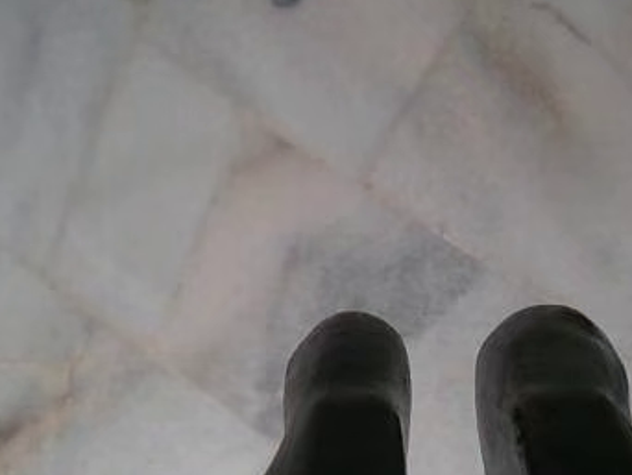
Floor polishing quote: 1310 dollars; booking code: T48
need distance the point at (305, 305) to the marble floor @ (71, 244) 0.245 m
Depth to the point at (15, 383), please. 0.771 m
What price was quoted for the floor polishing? 1310 dollars
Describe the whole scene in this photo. The camera looks at a pale, marble-like floor with grey, white and pinkish patches and faint seams between the pieces. Two dark, rounded gripper fingers reach in from the bottom edge, toward the right. A small part of something dark shows at the top edge, and nothing is being held.
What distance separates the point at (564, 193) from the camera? 0.599 m
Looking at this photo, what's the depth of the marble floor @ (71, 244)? 0.752 m
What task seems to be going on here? No clear task can be made out, as the open gripper is just over a bare stretch of floor.
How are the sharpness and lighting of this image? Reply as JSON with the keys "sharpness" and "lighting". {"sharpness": "soft and slightly blurry", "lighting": "dim and fairly even"}
